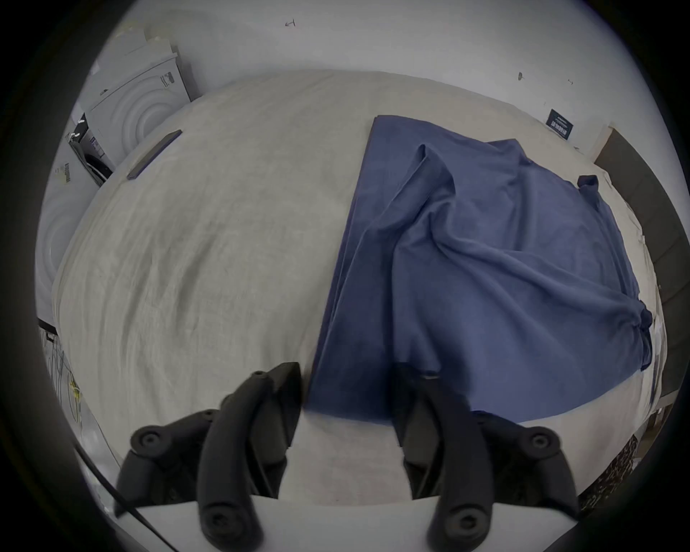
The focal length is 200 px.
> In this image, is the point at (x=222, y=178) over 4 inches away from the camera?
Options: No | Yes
Yes
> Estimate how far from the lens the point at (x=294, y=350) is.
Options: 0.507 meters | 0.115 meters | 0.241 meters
0.115 meters
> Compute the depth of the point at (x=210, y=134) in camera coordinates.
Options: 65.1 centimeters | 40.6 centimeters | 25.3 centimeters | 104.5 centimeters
25.3 centimeters
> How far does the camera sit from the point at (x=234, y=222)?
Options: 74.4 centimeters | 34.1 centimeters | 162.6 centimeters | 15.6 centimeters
15.6 centimeters
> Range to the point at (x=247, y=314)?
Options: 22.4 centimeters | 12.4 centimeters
12.4 centimeters
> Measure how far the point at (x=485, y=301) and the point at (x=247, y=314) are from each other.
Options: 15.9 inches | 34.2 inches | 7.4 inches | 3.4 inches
7.4 inches
